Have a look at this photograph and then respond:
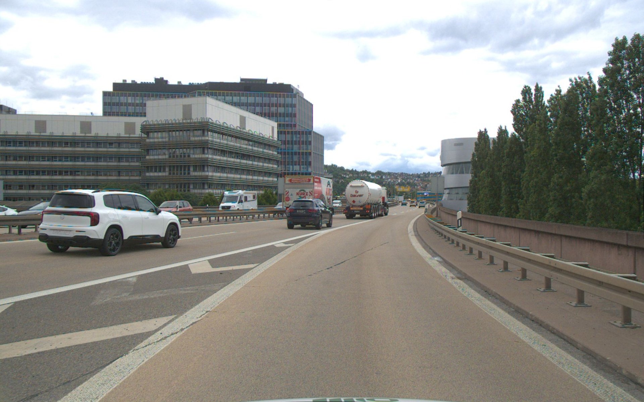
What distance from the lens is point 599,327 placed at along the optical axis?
672 cm

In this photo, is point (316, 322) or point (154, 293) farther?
point (154, 293)

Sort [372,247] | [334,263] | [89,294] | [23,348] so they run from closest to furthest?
1. [23,348]
2. [89,294]
3. [334,263]
4. [372,247]

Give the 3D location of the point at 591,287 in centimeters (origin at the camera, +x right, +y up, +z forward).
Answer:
(340, -110, 697)

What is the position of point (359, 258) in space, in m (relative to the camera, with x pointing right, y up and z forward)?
(0.91, -1.63, 15.27)

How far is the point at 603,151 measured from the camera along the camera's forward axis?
123 feet

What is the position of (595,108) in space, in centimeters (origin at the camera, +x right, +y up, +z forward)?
(1880, 598, 3800)

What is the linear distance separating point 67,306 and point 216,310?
2088 millimetres

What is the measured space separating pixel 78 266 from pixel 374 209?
39.5 m

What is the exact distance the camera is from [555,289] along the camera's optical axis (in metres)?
9.27

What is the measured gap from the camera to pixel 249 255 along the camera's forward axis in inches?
610

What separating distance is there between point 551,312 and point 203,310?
4.93 meters

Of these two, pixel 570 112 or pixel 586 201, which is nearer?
pixel 586 201

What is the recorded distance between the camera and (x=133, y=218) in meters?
15.1

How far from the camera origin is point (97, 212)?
13.7 metres

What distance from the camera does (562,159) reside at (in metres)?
46.3

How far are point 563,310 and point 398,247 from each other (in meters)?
11.4

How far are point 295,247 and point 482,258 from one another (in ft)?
21.0

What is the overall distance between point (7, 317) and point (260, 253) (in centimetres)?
947

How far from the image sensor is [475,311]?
8.05 meters

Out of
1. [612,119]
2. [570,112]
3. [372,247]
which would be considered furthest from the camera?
[570,112]

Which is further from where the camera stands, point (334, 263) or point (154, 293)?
point (334, 263)

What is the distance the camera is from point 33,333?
619 centimetres
